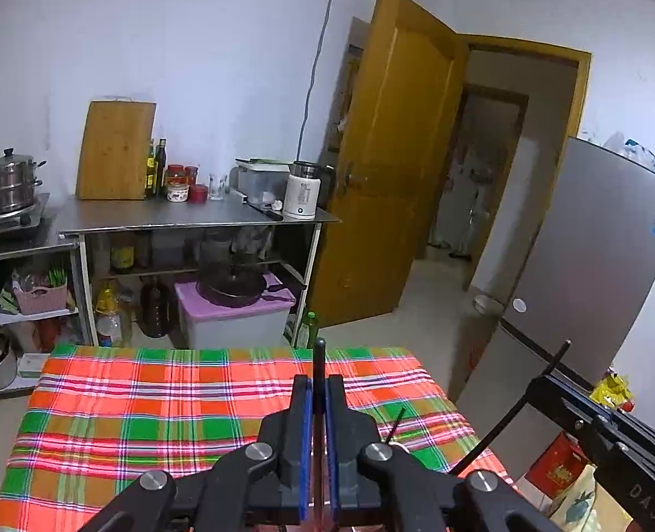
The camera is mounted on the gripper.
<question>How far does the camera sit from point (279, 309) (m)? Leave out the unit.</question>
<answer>1.56</answer>
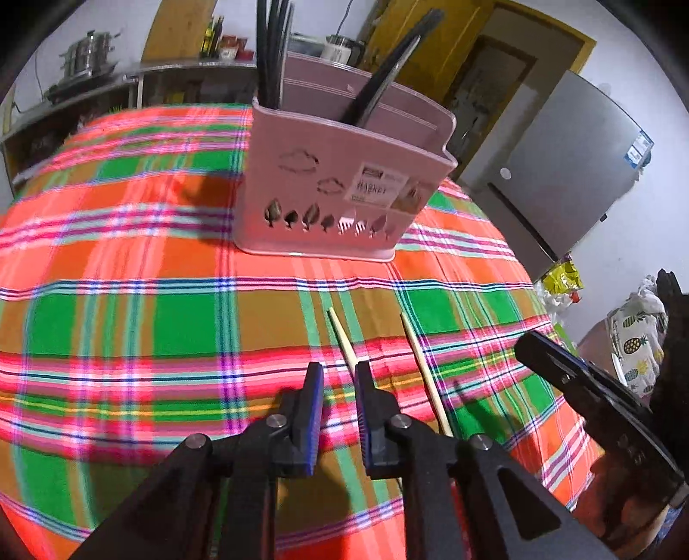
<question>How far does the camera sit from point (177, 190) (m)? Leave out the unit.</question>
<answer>0.19</answer>
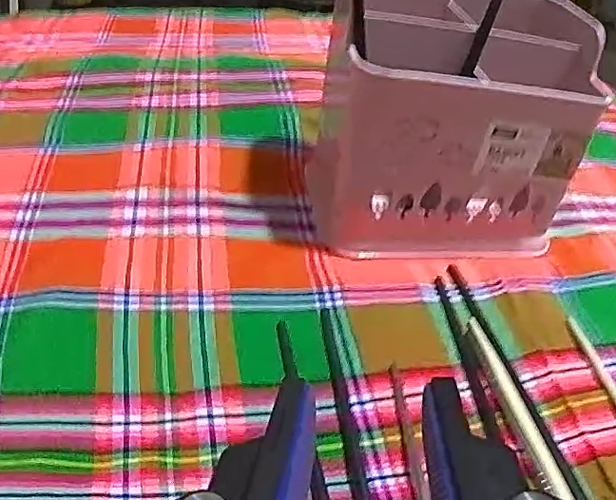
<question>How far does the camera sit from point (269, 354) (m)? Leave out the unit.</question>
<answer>0.26</answer>
